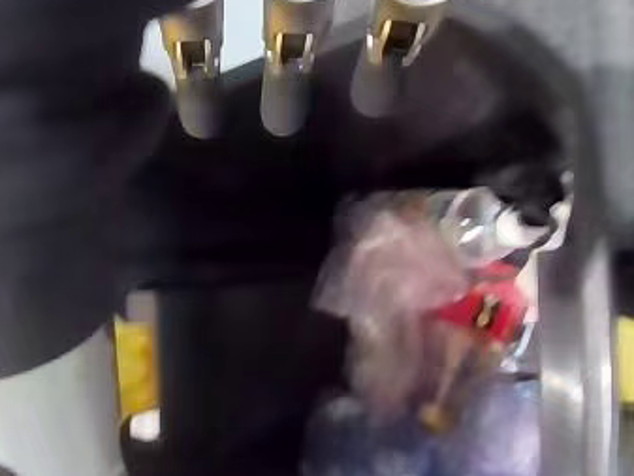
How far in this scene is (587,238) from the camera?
0.202m

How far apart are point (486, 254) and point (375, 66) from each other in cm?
40.5

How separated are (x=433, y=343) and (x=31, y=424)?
0.511m

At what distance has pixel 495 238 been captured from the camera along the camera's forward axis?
0.503 metres

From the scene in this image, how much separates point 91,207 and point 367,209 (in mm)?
510

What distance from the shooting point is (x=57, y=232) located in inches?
1.79

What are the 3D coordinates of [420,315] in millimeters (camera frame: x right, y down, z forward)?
(91, 70, 543)

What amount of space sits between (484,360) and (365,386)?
0.341 ft

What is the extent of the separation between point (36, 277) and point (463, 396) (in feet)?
1.726

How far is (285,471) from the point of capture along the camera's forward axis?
0.521 meters

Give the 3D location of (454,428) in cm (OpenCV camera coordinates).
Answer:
(11.8, 16.8, 52.6)

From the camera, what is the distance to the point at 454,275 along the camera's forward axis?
53.8 cm

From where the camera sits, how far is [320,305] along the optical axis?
1.826ft

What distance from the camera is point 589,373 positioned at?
19.5cm

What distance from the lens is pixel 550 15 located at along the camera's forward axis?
0.595 m

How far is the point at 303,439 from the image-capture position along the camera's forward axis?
0.540 metres

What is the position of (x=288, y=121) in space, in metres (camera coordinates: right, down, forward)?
(-0.008, -0.033, 0.161)
